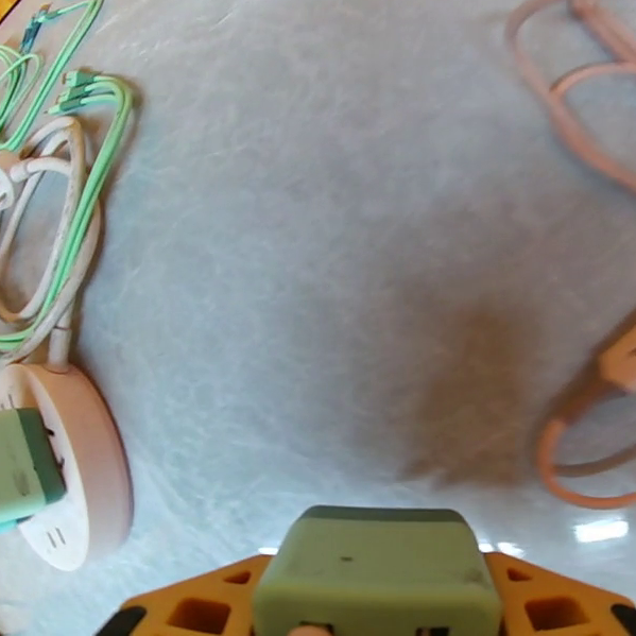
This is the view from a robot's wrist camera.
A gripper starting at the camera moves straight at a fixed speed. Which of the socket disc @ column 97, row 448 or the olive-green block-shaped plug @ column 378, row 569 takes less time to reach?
The olive-green block-shaped plug

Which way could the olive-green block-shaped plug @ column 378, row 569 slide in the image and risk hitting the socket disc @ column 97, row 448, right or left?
Left

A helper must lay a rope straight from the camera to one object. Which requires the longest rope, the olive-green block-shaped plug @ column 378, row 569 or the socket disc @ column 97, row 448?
The socket disc

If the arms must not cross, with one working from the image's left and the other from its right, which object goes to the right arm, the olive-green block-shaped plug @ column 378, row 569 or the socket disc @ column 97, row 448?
The olive-green block-shaped plug

